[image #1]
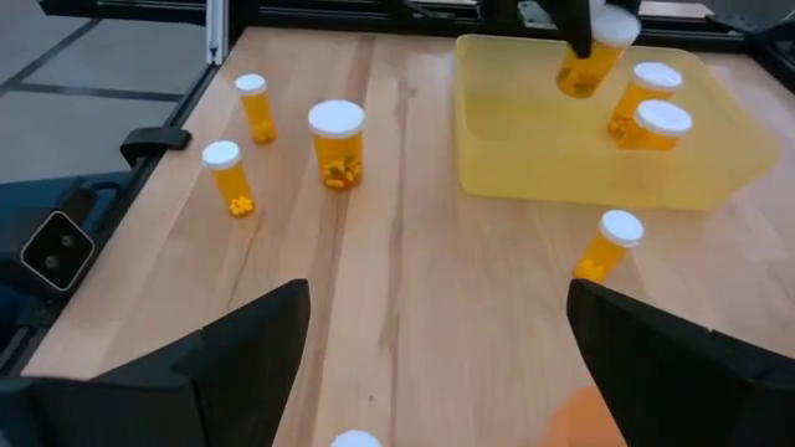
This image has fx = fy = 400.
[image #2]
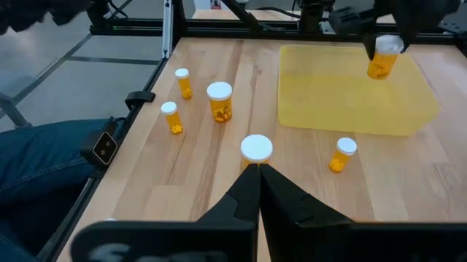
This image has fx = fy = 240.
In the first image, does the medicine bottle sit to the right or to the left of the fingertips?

left

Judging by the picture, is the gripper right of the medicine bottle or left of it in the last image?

left

